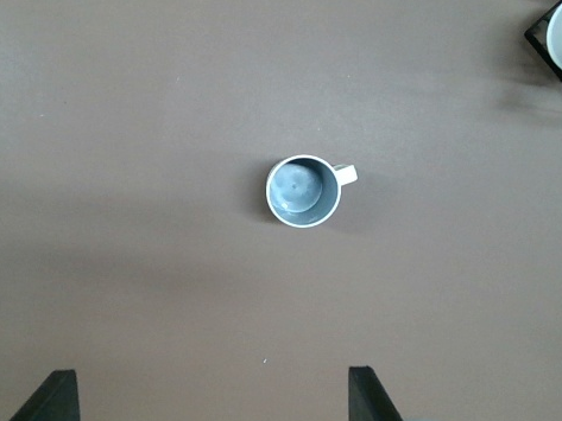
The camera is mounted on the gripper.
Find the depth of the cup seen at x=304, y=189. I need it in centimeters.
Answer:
About 61.2 cm.
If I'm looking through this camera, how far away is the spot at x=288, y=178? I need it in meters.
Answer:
About 0.609 m.
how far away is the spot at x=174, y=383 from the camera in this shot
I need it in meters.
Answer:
About 0.639 m.
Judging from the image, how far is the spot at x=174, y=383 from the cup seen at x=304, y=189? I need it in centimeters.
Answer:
About 32.9 cm.
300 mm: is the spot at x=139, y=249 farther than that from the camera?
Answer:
Yes.
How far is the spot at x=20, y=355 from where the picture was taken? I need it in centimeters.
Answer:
About 62.0 cm.
